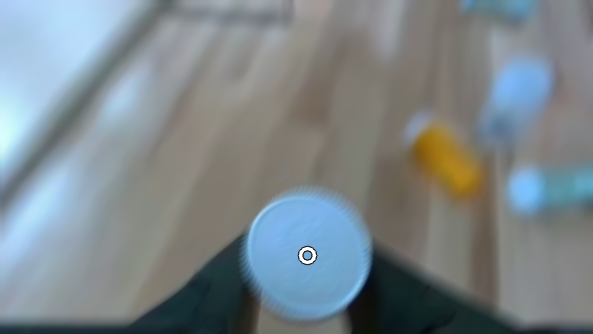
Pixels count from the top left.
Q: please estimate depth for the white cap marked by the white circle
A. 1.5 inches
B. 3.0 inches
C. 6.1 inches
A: B
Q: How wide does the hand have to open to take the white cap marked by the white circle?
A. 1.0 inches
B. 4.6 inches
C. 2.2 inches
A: A
